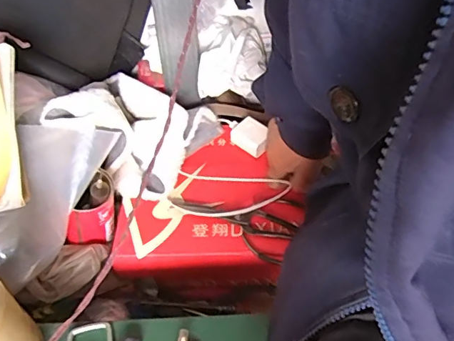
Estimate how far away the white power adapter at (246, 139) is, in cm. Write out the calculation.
Endpoints: (231, 129), (265, 150)
Physical size ≈ 5.9 cm
Apparent size = √((265 − 231)² + (150 − 129)²) = 40 px
Focal length ≈ 470 px
Depth = focal length × physical size ÷ apparent size = 470 × 5.9 ÷ 40 = 69.3 cm
